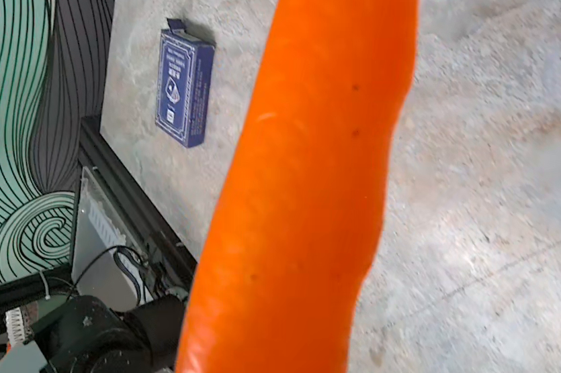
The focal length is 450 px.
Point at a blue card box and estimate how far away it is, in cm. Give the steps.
Position in the image: (185, 86)
Edges: (180, 144), (188, 33)
Size in pixels = √((188 − 180)² + (144 − 33)²) = 111 px
Physical size ≈ 9.5 cm
Depth = focal length × physical size / size in pixels = 450 × 9.5 / 111 = 38.5 cm
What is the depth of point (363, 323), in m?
0.319
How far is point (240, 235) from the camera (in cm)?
7.2
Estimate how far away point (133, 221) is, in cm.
56.7
